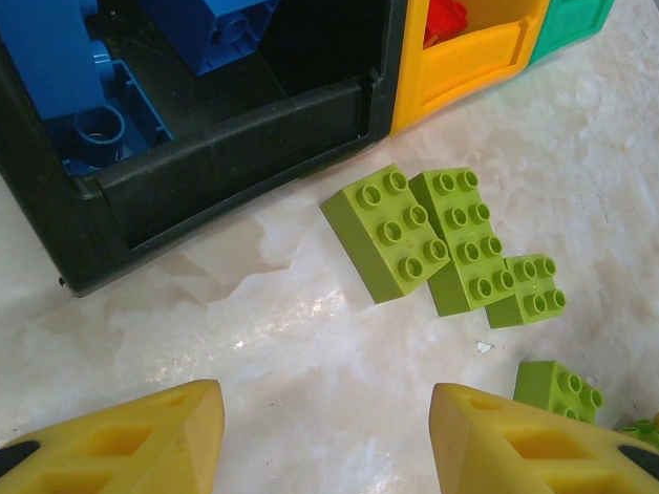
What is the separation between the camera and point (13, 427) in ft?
0.35

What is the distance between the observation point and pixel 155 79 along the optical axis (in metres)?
0.15

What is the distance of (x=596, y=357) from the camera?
237mm

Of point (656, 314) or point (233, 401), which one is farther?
point (656, 314)

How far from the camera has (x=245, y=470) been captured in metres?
0.13

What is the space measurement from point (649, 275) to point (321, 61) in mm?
284

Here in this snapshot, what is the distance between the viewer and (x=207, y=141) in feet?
0.36

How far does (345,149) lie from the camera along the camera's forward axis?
0.478 feet

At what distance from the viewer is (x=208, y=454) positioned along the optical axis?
0.274 ft

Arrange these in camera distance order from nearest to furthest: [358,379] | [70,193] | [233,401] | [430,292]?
1. [70,193]
2. [233,401]
3. [358,379]
4. [430,292]

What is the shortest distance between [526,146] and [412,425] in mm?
191

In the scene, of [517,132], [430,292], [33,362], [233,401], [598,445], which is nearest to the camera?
[598,445]

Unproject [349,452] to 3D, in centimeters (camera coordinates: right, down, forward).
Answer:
(0.7, 7.5, 14.9)

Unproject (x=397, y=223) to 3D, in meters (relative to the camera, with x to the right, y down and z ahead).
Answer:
(0.026, -0.009, 0.161)

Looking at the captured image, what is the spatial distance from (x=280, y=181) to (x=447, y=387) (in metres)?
0.08

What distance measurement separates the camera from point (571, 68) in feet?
1.07

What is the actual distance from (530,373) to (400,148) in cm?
12.6

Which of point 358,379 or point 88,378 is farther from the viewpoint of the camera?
point 358,379

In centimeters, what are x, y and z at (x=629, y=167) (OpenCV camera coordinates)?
(23.7, -6.3, 32.7)

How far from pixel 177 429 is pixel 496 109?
0.26 m

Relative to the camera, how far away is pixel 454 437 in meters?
0.08

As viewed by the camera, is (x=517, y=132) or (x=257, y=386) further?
(x=517, y=132)

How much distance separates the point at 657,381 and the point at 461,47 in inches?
9.57
